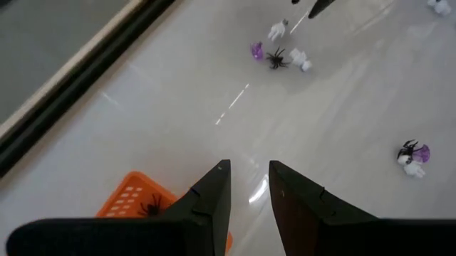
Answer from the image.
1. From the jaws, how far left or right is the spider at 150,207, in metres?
left by 0.097
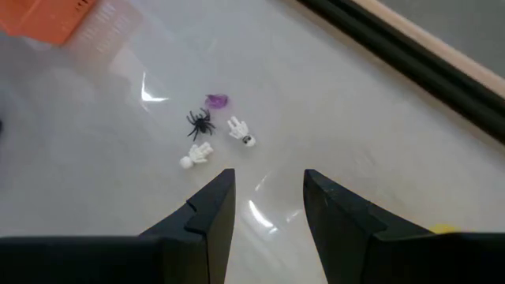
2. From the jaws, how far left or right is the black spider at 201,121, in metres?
left by 0.062
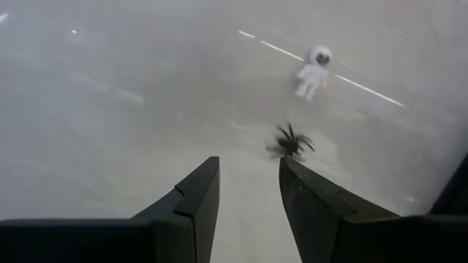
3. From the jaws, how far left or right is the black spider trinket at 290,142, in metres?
right by 0.033
